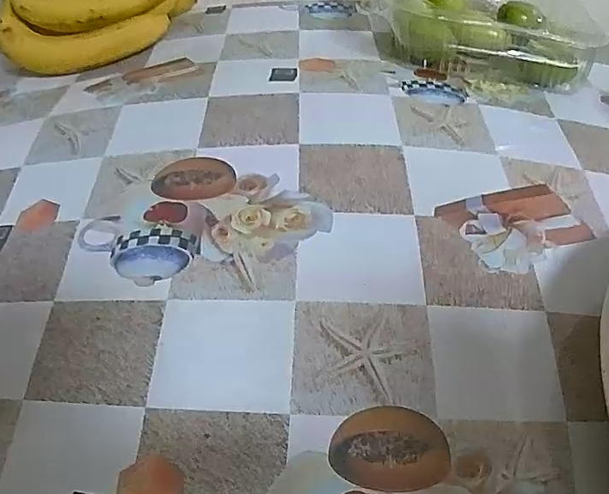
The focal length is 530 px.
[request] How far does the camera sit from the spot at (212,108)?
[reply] Around 0.381 m.
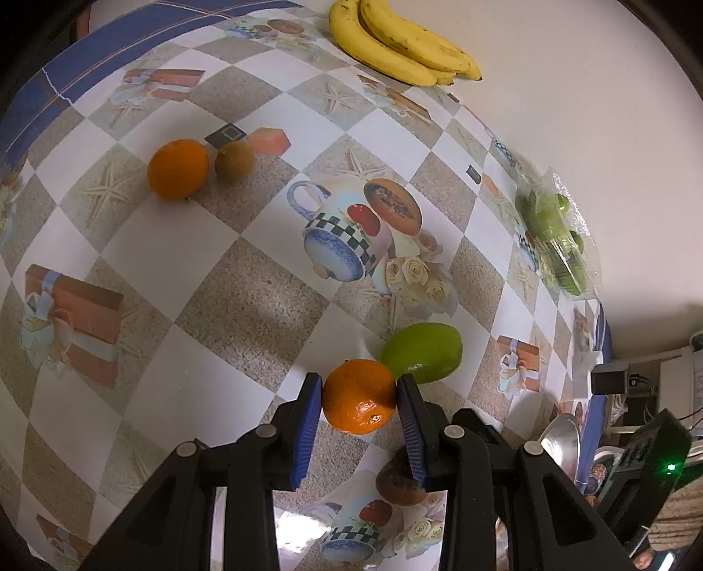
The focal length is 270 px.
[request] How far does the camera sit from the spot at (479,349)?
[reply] Around 0.210 m.
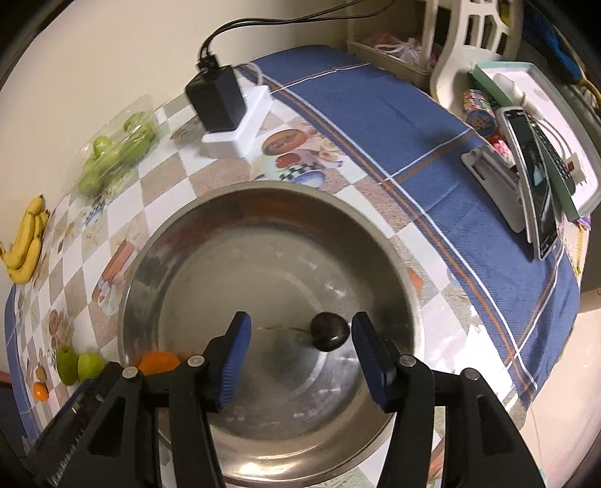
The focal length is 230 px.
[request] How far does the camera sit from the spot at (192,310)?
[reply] Around 0.180 m.
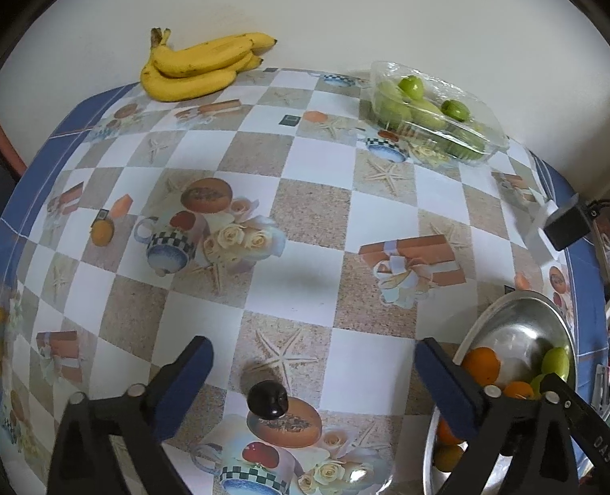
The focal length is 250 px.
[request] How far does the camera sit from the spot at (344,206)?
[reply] Around 0.216 m.
